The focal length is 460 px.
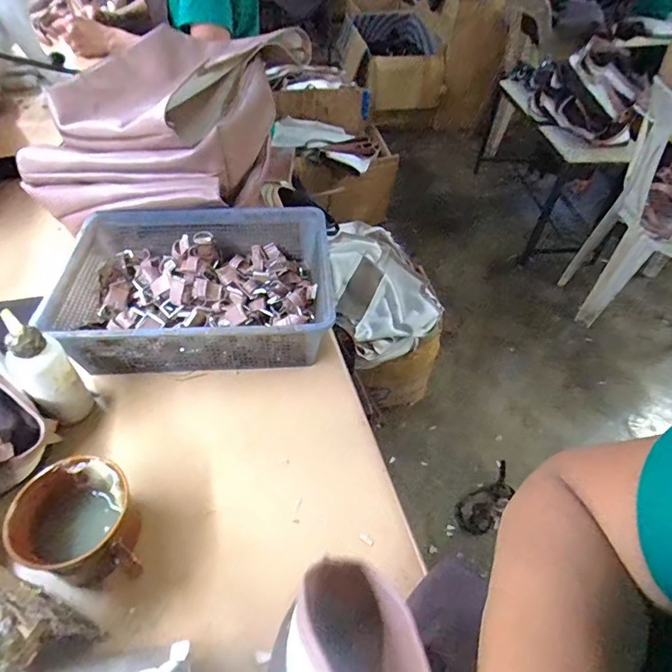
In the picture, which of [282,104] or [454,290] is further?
[282,104]

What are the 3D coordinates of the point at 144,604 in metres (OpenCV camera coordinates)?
(-0.157, 0.220, 0.374)

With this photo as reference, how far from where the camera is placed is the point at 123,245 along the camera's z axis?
0.62 meters

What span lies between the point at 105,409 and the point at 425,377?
958mm

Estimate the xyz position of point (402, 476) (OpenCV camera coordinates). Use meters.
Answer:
(0.183, 0.386, 1.251)

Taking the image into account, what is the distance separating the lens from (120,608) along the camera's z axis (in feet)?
1.22

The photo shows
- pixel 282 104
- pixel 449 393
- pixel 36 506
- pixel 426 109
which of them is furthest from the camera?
pixel 426 109

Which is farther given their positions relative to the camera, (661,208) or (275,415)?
(661,208)

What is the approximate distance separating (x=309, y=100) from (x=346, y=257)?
1144mm

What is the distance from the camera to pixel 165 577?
0.39m

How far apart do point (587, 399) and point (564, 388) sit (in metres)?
0.08

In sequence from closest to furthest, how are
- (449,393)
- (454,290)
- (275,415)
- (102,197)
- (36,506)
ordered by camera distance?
(36,506), (275,415), (102,197), (449,393), (454,290)

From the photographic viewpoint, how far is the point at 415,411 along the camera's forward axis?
1374 mm

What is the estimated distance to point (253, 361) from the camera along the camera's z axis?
0.53m

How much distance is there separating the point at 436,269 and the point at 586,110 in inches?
30.24

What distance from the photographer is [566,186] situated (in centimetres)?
213.6

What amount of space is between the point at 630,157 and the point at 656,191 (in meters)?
0.28

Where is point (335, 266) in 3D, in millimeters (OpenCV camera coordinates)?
(-1, -178, 1179)

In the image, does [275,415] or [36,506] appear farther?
[275,415]

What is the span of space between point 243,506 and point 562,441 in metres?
1.25

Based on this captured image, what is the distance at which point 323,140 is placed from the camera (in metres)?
2.06

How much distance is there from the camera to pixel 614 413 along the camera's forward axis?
1475 mm

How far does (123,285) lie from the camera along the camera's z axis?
0.56 m
